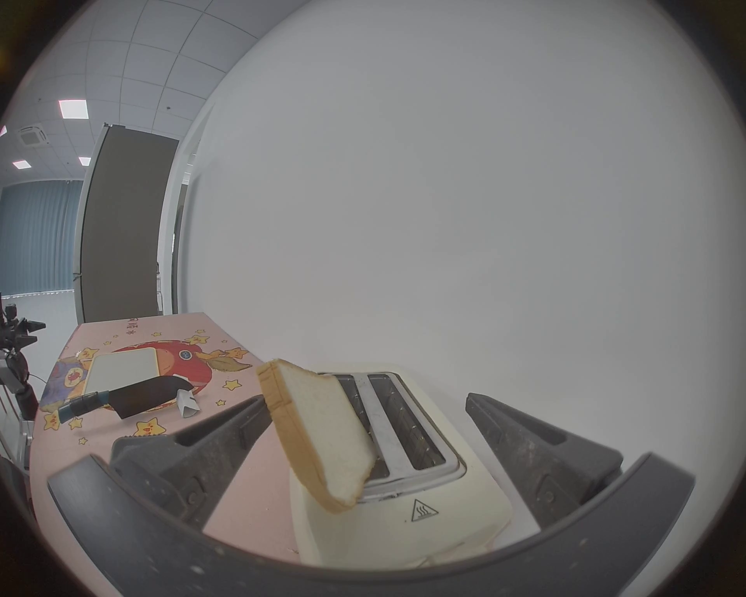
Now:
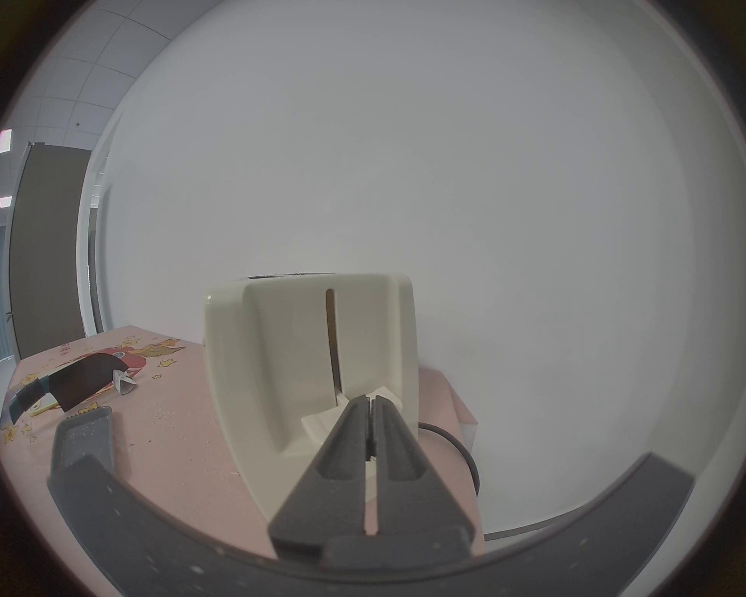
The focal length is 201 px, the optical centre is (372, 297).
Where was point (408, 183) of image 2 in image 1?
[532, 286]
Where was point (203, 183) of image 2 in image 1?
[291, 212]
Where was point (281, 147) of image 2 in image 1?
[383, 196]
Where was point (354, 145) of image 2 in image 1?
[476, 217]
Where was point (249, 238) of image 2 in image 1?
[335, 293]
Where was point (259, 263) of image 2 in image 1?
[342, 323]
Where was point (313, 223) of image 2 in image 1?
[410, 304]
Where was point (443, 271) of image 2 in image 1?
[538, 394]
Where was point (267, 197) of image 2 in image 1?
[361, 254]
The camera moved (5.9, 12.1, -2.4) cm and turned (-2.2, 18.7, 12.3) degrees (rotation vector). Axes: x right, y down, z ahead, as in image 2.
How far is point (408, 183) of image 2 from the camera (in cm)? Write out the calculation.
Match in image 1: (532, 286)
Lens distortion: too large to triangulate
Estimated depth ≈ 28.6 cm
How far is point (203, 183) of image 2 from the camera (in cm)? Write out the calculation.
Match in image 1: (291, 212)
Lens distortion: too large to triangulate
Estimated depth ≈ 34.5 cm
